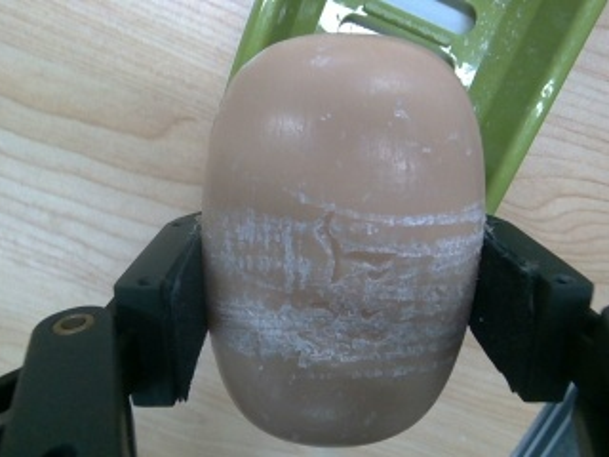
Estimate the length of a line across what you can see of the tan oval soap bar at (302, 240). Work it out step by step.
Real size: about 5.4 cm
Edge pixels: (202, 240), (482, 240)
Apparent size = 482 - 202 = 280 px
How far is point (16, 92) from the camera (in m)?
0.152
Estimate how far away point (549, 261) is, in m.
0.076
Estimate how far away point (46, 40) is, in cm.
14.7
